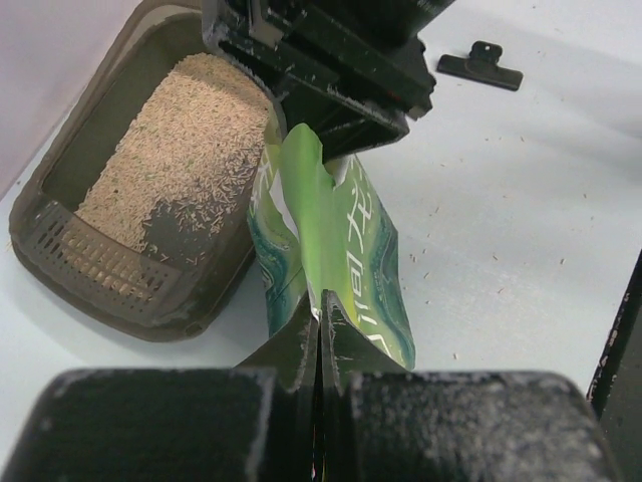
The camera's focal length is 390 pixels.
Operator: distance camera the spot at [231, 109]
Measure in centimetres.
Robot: It's roughly 49.4 centimetres from the lens.
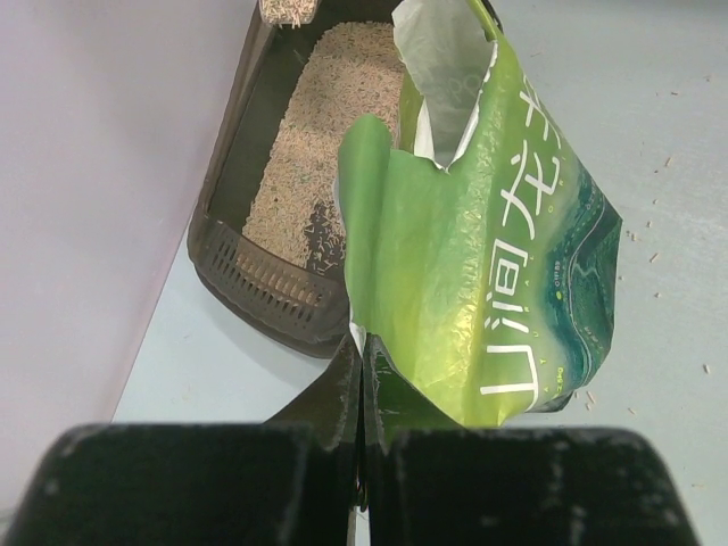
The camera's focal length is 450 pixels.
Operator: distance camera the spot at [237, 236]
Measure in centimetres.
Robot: It's roughly 46.6 centimetres from the lens.
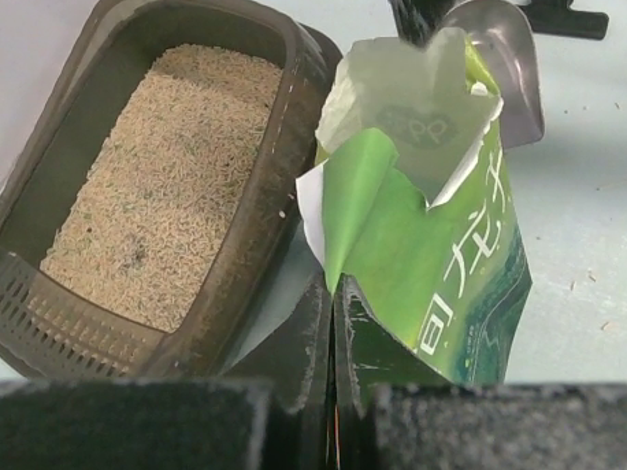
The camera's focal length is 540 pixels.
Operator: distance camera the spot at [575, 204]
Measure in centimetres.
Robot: It's roughly 41.6 centimetres from the lens.
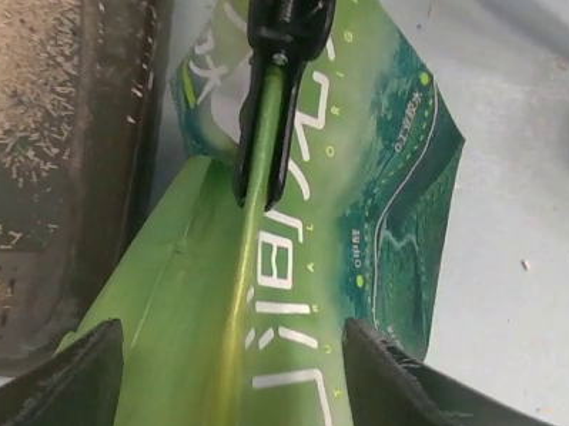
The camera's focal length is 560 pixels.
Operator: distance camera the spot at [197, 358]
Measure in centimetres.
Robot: It's roughly 15.9 centimetres from the lens.
